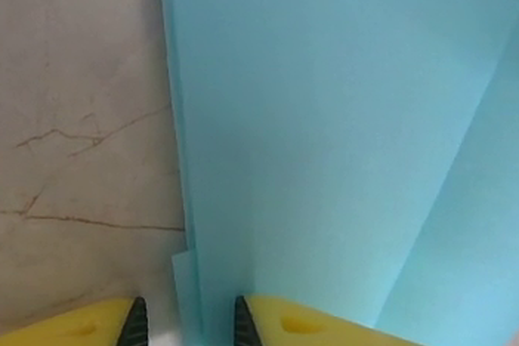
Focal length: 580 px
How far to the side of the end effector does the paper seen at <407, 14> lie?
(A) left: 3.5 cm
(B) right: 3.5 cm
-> B
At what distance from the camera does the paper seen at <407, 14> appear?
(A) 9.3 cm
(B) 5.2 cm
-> A
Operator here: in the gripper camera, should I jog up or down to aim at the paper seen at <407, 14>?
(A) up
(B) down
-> A
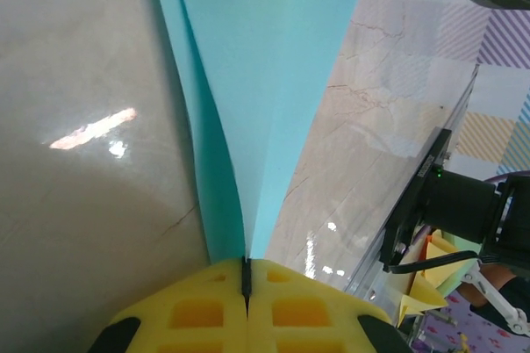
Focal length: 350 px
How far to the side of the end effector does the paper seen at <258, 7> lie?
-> right: 0.2 cm
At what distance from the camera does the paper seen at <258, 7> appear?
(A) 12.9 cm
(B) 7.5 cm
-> B
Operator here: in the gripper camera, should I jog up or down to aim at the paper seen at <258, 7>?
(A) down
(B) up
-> B
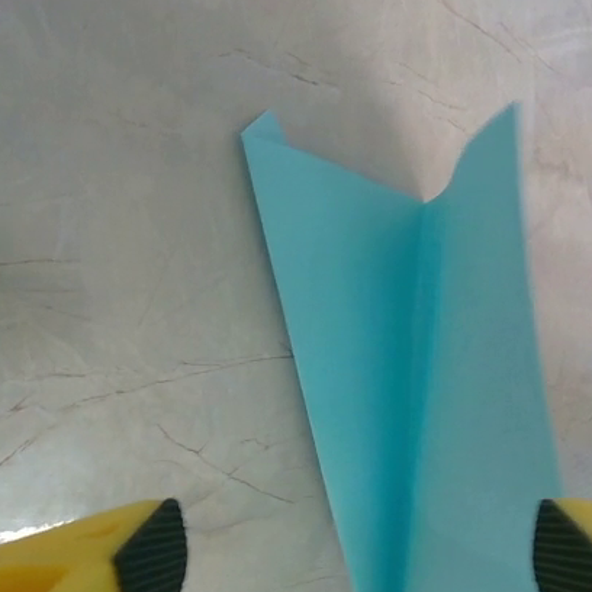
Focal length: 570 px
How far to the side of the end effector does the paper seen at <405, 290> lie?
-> right: 1.8 cm
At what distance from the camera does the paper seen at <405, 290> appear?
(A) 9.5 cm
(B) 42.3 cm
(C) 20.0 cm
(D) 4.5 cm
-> C
